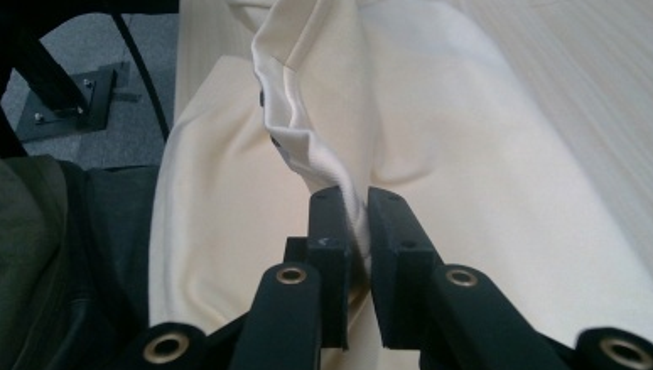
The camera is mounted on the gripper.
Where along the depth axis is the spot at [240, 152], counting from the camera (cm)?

25.1 cm.

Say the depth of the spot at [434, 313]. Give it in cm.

6.6 cm.

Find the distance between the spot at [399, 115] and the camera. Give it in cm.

25.9 cm.

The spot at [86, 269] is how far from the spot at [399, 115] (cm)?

31.9 cm.

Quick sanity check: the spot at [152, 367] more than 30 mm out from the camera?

Yes.

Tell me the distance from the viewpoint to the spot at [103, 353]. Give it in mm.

321 mm.

